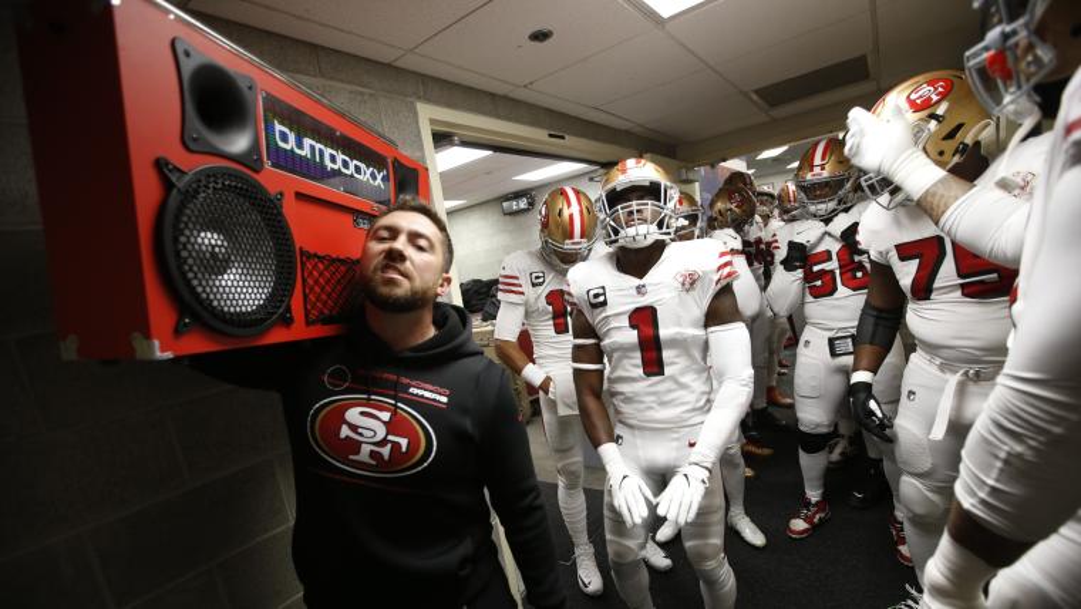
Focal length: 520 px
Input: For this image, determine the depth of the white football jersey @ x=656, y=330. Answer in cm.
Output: Depth: 136.5 cm.
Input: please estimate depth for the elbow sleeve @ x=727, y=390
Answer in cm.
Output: Depth: 129.7 cm.
